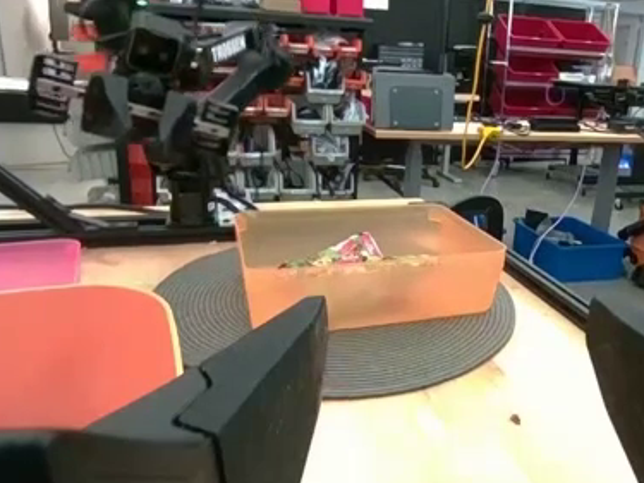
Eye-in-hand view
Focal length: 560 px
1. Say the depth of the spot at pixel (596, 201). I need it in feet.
10.0 feet.
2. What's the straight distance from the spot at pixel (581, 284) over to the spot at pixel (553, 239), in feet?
1.0 feet.
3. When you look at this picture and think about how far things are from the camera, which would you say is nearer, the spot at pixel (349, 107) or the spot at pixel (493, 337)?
The spot at pixel (493, 337).
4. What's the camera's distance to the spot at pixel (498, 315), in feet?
1.8 feet.
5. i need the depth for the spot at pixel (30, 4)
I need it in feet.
15.6 feet.
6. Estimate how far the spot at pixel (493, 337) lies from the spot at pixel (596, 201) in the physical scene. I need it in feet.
9.7 feet.
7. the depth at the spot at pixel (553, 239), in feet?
9.5 feet.
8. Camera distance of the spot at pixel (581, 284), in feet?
8.8 feet.
